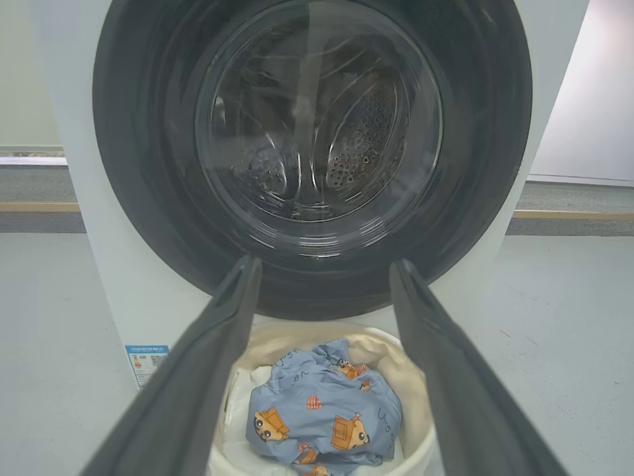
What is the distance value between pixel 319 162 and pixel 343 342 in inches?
11.06

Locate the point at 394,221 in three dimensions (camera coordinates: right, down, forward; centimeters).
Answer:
(11.0, -2.3, 46.1)

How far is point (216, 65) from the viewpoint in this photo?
1.154ft

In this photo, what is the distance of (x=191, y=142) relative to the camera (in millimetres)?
391

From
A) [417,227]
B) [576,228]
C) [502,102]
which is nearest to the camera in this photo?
[502,102]

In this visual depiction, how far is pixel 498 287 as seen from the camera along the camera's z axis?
39.12 inches

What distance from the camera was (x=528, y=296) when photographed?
0.969m

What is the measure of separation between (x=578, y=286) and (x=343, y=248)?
3.276ft

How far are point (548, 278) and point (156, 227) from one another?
1182mm

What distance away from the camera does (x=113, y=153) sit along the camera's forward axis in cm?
35.4

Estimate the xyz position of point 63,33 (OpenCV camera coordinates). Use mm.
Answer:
(-246, -199, 311)

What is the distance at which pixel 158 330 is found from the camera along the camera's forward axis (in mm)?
521

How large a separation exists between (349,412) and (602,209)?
148.6 cm

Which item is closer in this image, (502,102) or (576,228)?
(502,102)

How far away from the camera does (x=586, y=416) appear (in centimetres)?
62.1

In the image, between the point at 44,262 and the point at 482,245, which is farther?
the point at 44,262

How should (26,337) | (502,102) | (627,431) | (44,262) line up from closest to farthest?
1. (502,102)
2. (627,431)
3. (26,337)
4. (44,262)

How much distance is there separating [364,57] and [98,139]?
0.303 meters

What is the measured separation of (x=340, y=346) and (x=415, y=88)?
1.257ft

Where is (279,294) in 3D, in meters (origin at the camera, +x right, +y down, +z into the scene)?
(-0.053, 0.079, 0.463)

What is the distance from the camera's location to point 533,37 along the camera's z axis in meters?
0.347

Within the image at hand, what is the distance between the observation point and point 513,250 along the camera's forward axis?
1.211m

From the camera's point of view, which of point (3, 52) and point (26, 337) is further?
point (3, 52)
